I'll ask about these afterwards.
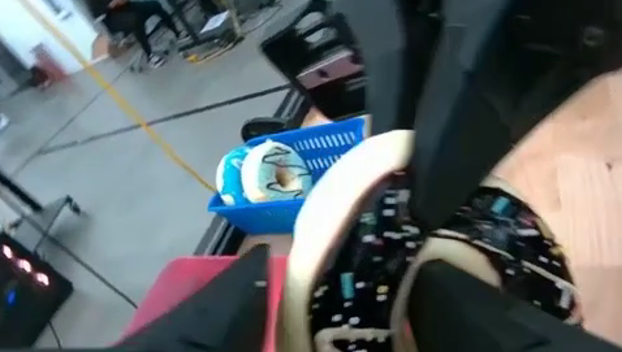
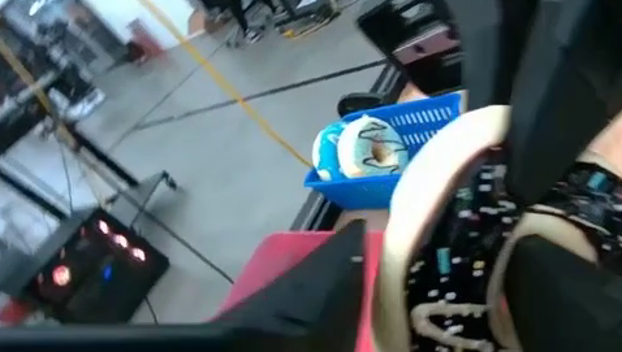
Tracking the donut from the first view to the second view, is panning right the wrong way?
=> No
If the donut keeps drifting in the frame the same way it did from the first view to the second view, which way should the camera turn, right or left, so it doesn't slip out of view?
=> Right
